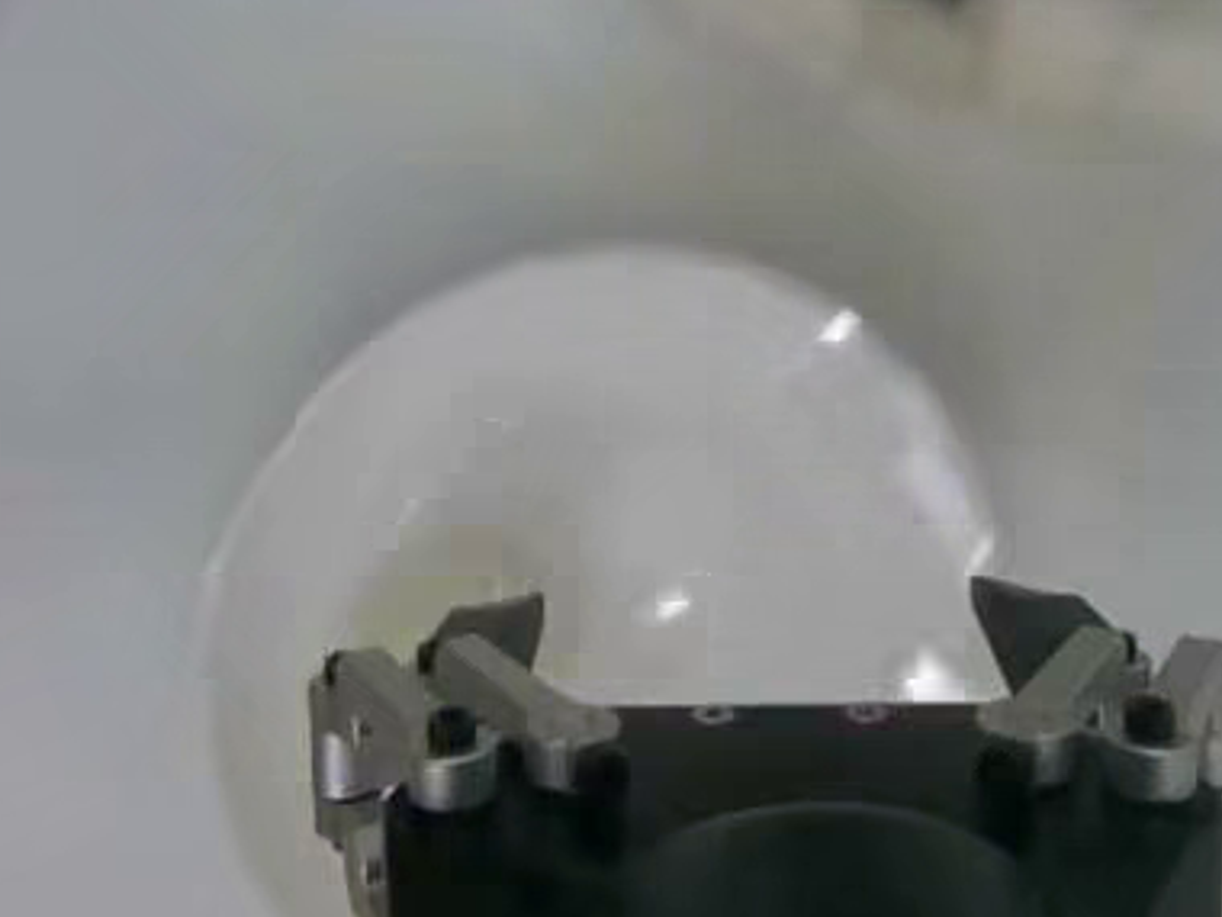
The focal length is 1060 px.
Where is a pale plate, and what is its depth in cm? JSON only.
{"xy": [612, 493], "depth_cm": 41.7}
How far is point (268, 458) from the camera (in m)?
0.39
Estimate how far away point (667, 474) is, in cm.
42.2
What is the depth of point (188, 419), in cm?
37.8
